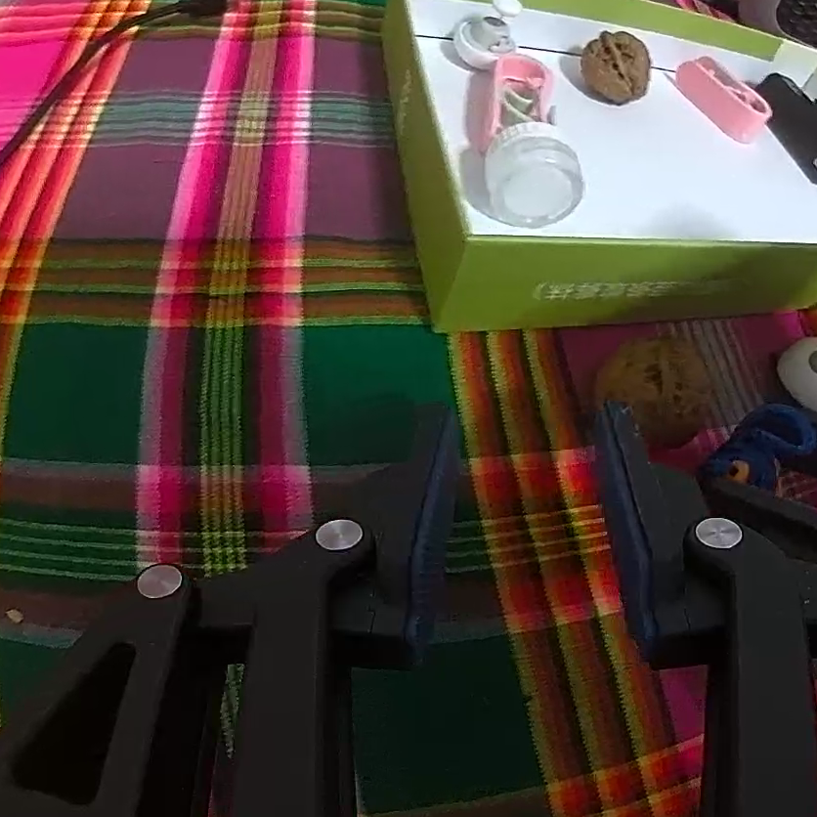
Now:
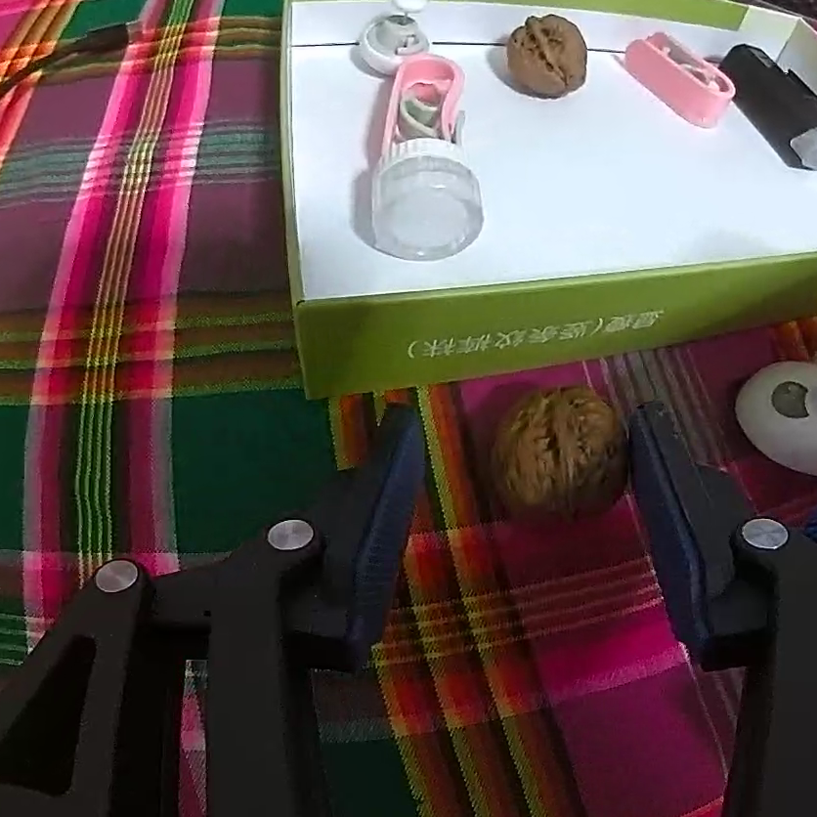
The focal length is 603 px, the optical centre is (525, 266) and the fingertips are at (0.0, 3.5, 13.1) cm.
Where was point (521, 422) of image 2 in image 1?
[628, 359]
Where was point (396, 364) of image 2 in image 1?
[524, 302]
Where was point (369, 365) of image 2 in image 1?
[504, 301]
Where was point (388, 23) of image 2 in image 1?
[484, 23]
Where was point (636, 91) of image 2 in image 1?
[685, 106]
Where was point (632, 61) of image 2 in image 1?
[683, 79]
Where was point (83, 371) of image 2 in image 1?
[207, 299]
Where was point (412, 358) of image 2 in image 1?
[538, 299]
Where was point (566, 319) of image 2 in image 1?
[657, 278]
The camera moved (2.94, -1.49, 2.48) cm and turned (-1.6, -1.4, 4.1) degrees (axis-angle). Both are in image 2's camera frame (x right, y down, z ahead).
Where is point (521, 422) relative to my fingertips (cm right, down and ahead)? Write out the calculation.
Same point in image 1: (628, 359)
Lens distortion: small
With the camera's turn undone = (628, 359) rotated by (1.6, 1.4, -4.1) degrees = (649, 334)
Disparity in x = 649 - 521 = 128 px
Pixels from centre = 649 - 525 = 124 px
Depth = (focal length · move right - pixels from centre · move ahead) / disparity = (603 · 2.94 - 124 · 2.48) / 128 = (1772.82 - 307.52) / 128 = 1465.3 / 128 = 11.4 cm
Right of the camera = (x - centre x) · depth / focal length = (521 - 525) · 11.4 / 603 = -0.1 cm
Down from the camera = (y - centre y) · depth / focal length = (422 - 266) · 11.4 / 603 = 2.9 cm
From the fingertips = (right, down, depth) - fingertips = (-0.1, 2.9, 11.4) - (0.0, 3.5, 13.1) = (-0.1, -0.6, -1.7) cm
Is that point where the fingertips would close? yes
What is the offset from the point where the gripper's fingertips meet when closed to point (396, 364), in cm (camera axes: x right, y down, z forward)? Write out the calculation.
Same point in image 1: (524, 302)
Lens distortion: small
With the camera's turn undone = (524, 302) rotated by (1.6, 1.4, -4.1) degrees = (541, 285)
Disparity in x = 541 - 396 = 145 px
Pixels from centre = 541 - 525 = 16 px
Depth = (focal length · move right - pixels from centre · move ahead) / disparity = (603 · 2.94 - 16 · 2.48) / 145 = (1772.82 - 39.68) / 145 = 1733.14 / 145 = 12.0 cm
Right of the camera = (x - centre x) · depth / focal length = (396 - 525) · 12.0 / 603 = -2.6 cm
Down from the camera = (y - centre y) · depth / focal length = (364 - 266) · 12.0 / 603 = 2.0 cm
From the fingertips = (right, down, depth) - fingertips = (-2.6, 2.0, 12.0) - (0.0, 3.5, 13.1) = (-2.6, -1.5, -1.1) cm
Is that point where the fingertips would close? maybe
